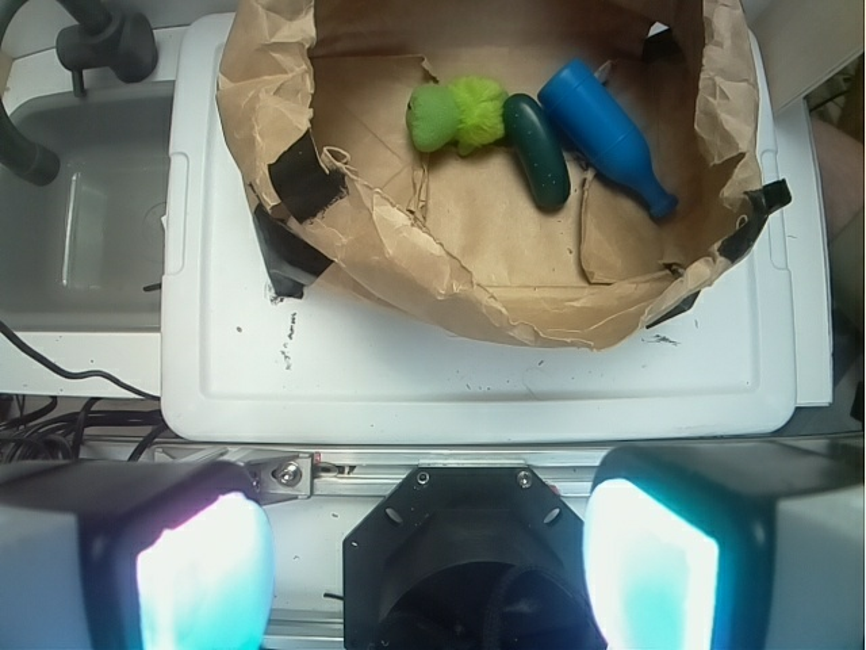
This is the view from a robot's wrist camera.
**In this picture, how far from the camera is the green animal near (453, 115)?**
10.1 inches

**How far should the jaws open to grab the green animal near (453, 115)?**
1.5 inches

**What's the span of the green animal near (453, 115) along its longest direction?**
2.2 inches

**Range to the grey sink near (83, 203)?**
14.4 inches

**How far from the white lid near (474, 379) is the grey sink near (83, 203)?**
14.2 inches

